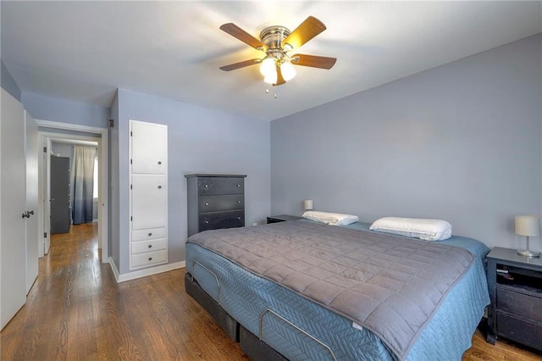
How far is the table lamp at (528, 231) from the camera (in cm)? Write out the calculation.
Endpoints: (526, 215), (528, 257)
Actual size ~ 33.8 cm
Apparent size = sqrt((528 - 526)**2 + (257 - 215)**2) = 42 px
Focal length ~ 230 px
Depth = focal length * actual size / apparent size = 230 * 33.8 / 42 = 185.1 cm
